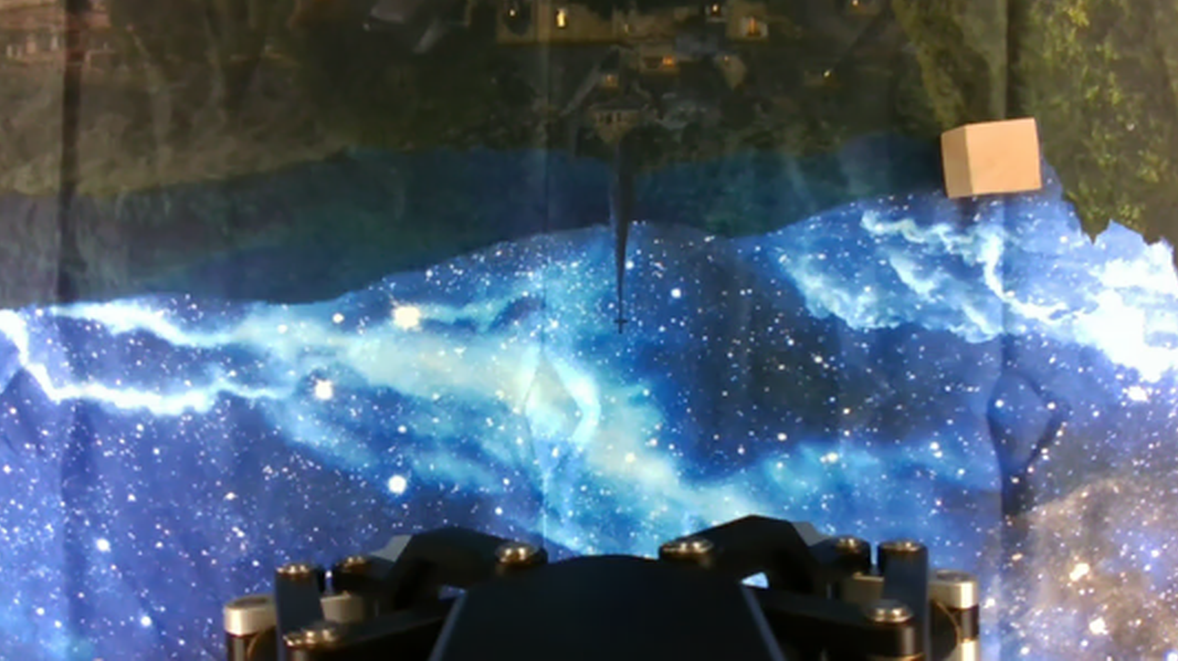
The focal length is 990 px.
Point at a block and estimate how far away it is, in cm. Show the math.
Location: (991, 149)
Endpoints: (987, 122), (995, 192)
Span in the image = √((995 − 987)² + (192 − 122)²) = 70 px
Real span ≈ 2.9 cm
Distance from the camera = focal length × real span ÷ span in the image = 990 × 2.9 ÷ 70 = 41.0 cm
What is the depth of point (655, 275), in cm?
44.4
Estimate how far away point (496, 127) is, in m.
0.44
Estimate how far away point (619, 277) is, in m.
0.44
